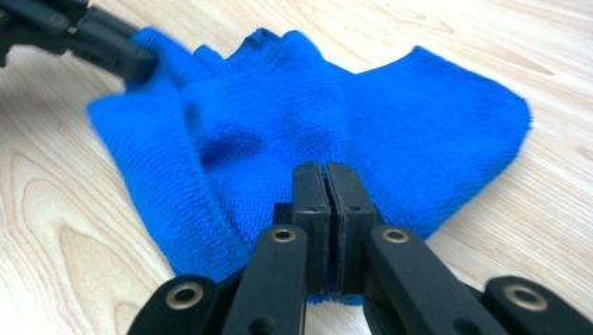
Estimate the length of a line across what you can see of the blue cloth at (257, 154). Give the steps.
True size ≈ 20.8 cm
Opposite edges: (110, 153), (511, 158)
Size in pixels = √((511 - 110)² + (158 - 153)²) = 401 px
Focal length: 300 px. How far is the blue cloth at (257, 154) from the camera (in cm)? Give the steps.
Distance = focal length · true size / size in pixels = 300 · 20.8 / 401 = 15.6 cm
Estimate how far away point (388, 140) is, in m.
0.17
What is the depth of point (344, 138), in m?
0.16
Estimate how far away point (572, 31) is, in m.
0.23
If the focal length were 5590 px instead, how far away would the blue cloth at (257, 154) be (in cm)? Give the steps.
Distance = focal length · true size / size in pixels = 5590 · 20.8 / 401 = 290.0 cm
